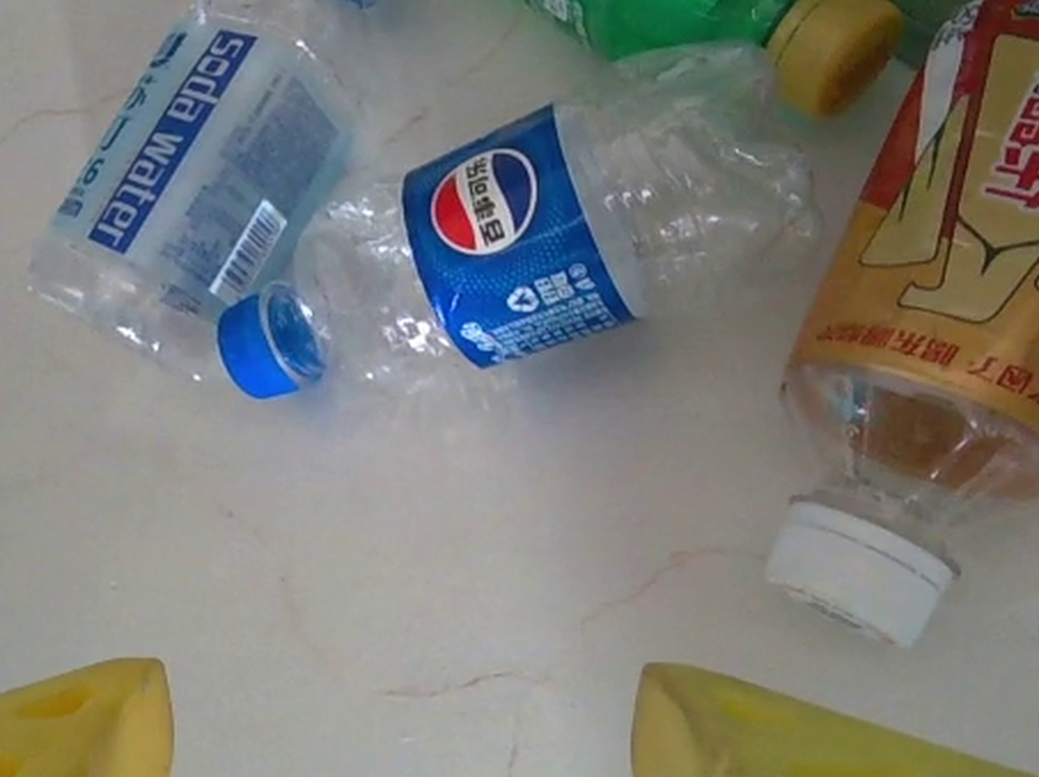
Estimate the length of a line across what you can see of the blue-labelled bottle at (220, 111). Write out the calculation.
Real size ≈ 6.5 cm
Opposite edges: (149, 67), (333, 182)
Apparent size = √((333 − 149)² + (182 − 67)²) = 217 px
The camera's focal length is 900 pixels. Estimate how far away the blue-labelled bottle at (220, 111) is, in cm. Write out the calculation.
Depth = focal length × real size ÷ apparent size = 900 × 6.5 ÷ 217 = 27.0 cm
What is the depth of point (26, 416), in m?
0.322
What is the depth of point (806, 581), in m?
0.172
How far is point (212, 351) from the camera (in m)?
0.274
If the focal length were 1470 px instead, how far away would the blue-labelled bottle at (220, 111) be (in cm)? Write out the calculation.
Depth = focal length × real size ÷ apparent size = 1470 × 6.5 ÷ 217 = 44.0 cm
